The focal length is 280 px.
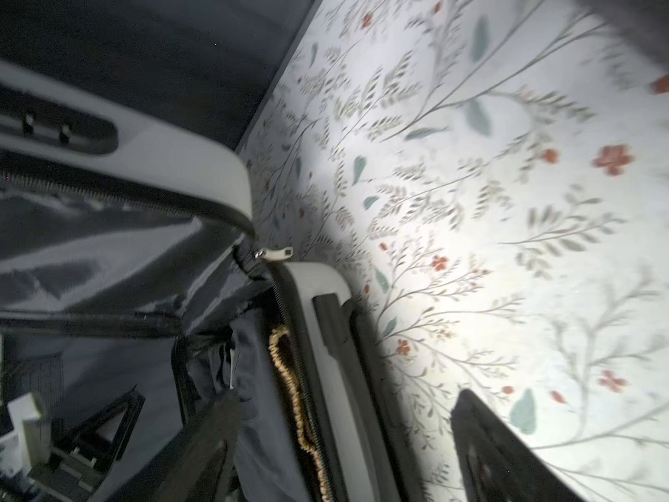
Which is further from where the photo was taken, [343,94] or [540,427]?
[343,94]

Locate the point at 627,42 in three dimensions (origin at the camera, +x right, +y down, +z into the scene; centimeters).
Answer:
(16.7, -11.1, 15.0)

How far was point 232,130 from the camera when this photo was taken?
1.772 feet

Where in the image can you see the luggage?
(202, 161)

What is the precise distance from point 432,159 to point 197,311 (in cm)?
34.6

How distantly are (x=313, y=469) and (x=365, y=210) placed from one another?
9.93 inches

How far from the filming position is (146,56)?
15.09 inches

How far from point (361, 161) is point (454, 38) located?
13.1 centimetres

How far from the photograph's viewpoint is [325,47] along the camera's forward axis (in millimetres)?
340

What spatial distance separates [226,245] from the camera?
0.974 ft

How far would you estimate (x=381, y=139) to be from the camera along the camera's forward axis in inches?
11.20

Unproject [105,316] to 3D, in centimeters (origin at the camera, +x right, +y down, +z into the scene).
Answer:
(-32.8, 8.7, 42.1)

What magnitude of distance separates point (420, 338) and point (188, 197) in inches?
9.09

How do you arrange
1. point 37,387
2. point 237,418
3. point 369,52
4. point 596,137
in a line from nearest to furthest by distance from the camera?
1. point 237,418
2. point 596,137
3. point 369,52
4. point 37,387

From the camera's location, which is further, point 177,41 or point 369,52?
point 177,41

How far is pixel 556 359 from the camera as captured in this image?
0.185 meters

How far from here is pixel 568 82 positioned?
0.170 meters

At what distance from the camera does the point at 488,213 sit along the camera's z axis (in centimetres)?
21.2
